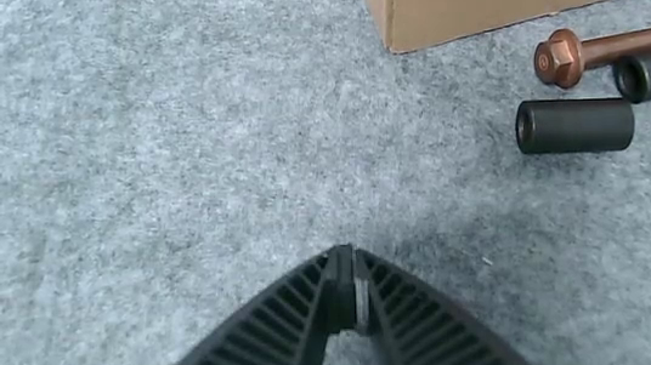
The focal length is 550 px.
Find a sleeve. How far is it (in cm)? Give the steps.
Pixel: (573, 125)
Opposite edges: (515, 128), (634, 124)
Size in pixels = √((634 - 515)² + (128 - 124)²) = 119 px
Physical size ≈ 3.7 cm
Depth = focal length · physical size / size in pixels = 550 · 3.7 / 119 = 17.1 cm
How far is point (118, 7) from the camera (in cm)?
20.8
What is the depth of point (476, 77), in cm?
20.1
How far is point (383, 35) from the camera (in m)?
0.20
